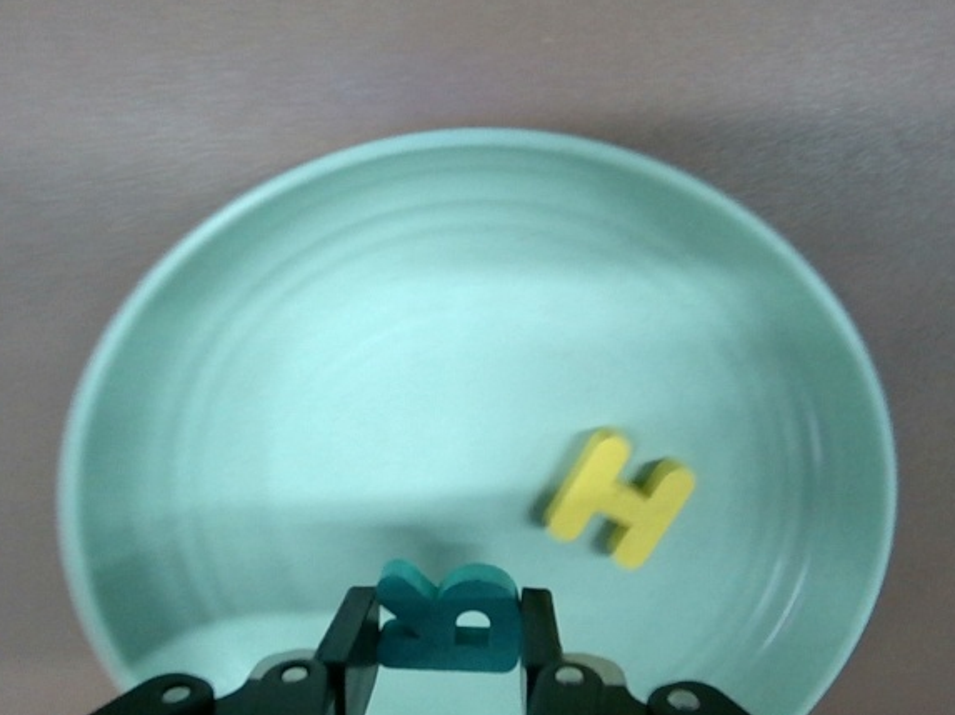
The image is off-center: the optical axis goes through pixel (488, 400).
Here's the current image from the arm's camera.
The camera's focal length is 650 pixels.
<question>Locate the teal letter in 3D relative to the camera. Output x, y, z in centimetres, where the axes are x right, y down, z forward.</question>
<answer>[-0.9, 4.9, 14.8]</answer>
